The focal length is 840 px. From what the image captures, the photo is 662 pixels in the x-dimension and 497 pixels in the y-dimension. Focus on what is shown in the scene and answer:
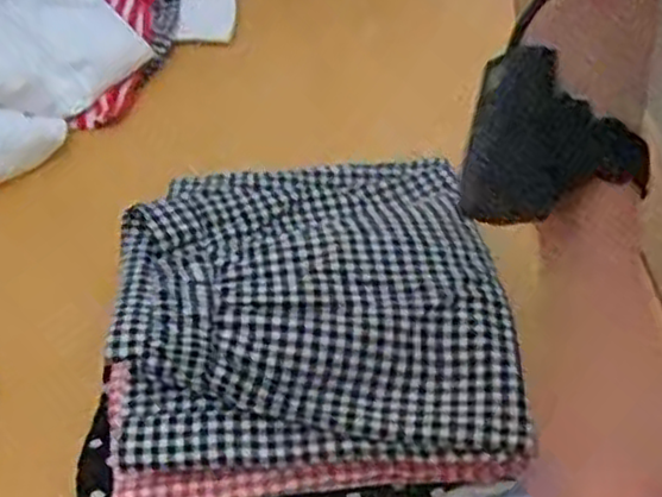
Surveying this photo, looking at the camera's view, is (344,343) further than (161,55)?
No

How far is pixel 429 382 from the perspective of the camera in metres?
0.461

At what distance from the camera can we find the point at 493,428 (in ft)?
1.448

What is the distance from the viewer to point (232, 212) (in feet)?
1.777

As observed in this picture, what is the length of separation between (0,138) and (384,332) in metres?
0.442

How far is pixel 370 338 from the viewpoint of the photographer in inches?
18.01

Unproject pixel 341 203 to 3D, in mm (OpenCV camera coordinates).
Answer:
(7, -30, 571)

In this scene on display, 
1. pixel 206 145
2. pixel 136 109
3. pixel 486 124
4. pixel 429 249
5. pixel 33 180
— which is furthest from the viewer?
pixel 206 145

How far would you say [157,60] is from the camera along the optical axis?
840mm

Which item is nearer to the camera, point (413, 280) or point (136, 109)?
point (413, 280)

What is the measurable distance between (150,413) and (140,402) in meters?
0.010

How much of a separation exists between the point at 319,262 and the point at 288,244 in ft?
0.084

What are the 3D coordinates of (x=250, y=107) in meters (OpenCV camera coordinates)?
(-0.096, -0.167, 0.993)

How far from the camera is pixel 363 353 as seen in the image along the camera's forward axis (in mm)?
455

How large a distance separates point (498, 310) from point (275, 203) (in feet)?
0.535

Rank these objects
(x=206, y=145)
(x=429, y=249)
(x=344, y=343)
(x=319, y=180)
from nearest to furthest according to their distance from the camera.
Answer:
(x=344, y=343) < (x=429, y=249) < (x=319, y=180) < (x=206, y=145)

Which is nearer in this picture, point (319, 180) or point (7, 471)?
point (7, 471)

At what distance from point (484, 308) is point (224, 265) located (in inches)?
5.98

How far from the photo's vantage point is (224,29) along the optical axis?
92.5cm

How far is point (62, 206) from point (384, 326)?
1.431ft

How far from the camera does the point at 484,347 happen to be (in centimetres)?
46.8

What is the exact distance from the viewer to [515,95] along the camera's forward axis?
34.9 centimetres

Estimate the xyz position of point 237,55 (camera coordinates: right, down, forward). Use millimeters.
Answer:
(-107, -220, 953)
